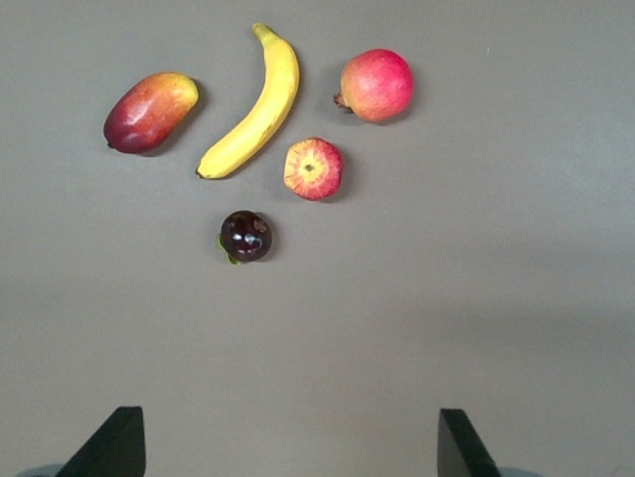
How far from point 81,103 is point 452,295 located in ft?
1.692

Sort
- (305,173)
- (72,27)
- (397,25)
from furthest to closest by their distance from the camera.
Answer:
(72,27), (397,25), (305,173)

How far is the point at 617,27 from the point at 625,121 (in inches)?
4.10

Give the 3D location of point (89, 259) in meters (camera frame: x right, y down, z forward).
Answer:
(-0.294, 0.027, 0.644)

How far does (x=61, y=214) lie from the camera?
64.1 centimetres

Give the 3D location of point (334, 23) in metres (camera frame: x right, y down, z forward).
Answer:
(0.020, -0.251, 0.585)

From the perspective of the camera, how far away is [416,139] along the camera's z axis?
58.8cm

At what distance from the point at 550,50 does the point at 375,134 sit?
0.218 meters

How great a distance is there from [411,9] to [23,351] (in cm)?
65.7

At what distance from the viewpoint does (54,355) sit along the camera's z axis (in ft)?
2.171

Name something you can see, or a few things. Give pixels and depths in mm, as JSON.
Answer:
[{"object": "banana", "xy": [254, 112], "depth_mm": 567}]

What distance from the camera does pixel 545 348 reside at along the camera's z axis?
596 millimetres

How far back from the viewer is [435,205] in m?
0.593

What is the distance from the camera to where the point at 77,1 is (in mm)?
612

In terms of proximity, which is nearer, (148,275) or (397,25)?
(397,25)

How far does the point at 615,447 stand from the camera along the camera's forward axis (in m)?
0.599

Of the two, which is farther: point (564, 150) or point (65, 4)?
point (65, 4)

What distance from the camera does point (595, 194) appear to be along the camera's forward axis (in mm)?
573
